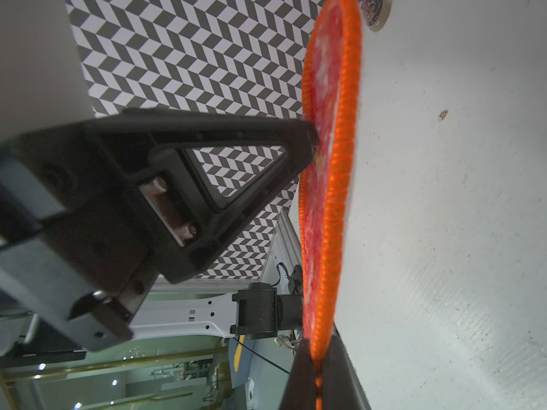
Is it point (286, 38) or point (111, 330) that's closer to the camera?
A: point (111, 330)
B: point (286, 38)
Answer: A
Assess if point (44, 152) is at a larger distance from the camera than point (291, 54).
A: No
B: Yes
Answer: A
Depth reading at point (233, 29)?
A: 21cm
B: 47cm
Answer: B
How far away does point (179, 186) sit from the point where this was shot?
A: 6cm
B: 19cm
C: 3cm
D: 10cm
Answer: D
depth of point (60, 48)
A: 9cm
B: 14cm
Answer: A
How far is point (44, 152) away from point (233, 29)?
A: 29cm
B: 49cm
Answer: B
